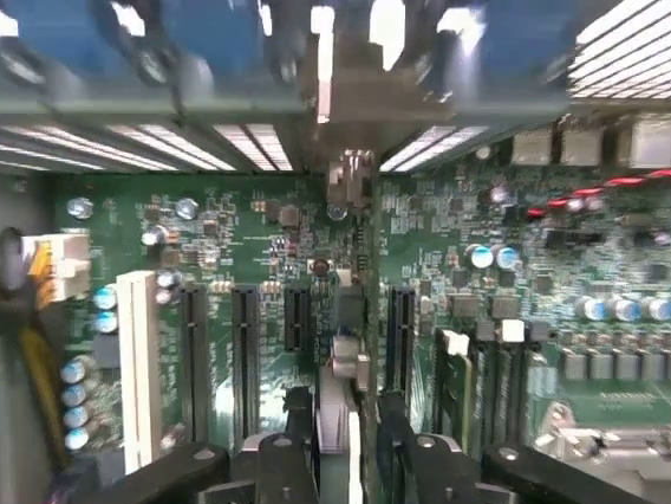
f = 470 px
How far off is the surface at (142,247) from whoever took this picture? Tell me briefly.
The z-distance from the camera to the surface at (142,247) is 179 millimeters.
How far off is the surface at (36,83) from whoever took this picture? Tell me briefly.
The z-distance from the camera to the surface at (36,83) is 70 millimeters.
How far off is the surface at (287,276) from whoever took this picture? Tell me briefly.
The z-distance from the camera to the surface at (287,276) is 182 millimeters.
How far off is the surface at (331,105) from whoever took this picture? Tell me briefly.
The z-distance from the camera to the surface at (331,105) is 78 millimeters.
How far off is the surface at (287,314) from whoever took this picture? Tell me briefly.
The z-distance from the camera to the surface at (287,314) is 178 millimeters.
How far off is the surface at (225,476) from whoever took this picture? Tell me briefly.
The z-distance from the camera to the surface at (225,476) is 97 millimeters.
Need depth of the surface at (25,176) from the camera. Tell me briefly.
Looking through the camera, the surface at (25,176) is about 167 millimeters away.
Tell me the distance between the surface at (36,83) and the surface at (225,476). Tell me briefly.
The Euclidean distance from the surface at (36,83) to the surface at (225,476) measures 82 millimeters.
